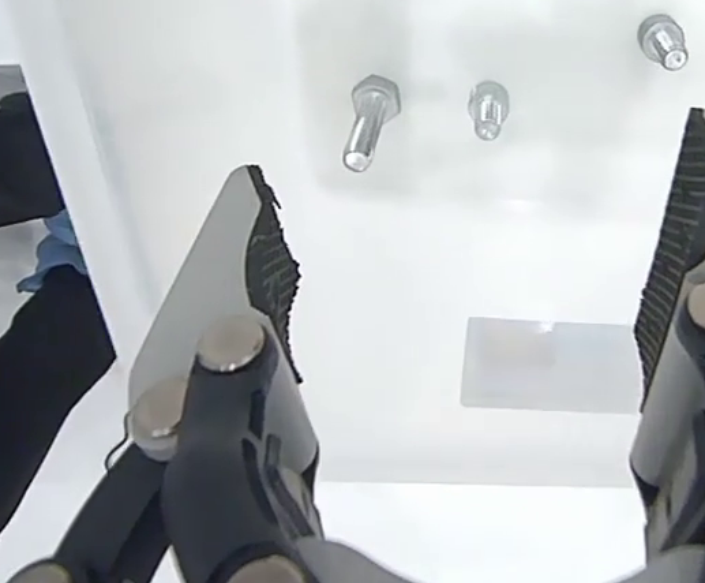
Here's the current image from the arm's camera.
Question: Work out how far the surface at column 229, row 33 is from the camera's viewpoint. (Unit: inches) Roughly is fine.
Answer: approx. 8 inches

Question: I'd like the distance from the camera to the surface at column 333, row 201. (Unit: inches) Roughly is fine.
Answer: approx. 9 inches

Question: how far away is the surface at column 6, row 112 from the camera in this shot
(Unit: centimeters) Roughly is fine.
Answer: approx. 91 centimeters

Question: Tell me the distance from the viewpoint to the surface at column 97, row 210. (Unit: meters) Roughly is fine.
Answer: approx. 0.13 meters

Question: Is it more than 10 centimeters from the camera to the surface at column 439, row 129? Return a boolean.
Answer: true

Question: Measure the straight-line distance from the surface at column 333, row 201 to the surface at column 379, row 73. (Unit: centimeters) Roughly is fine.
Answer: approx. 5 centimeters

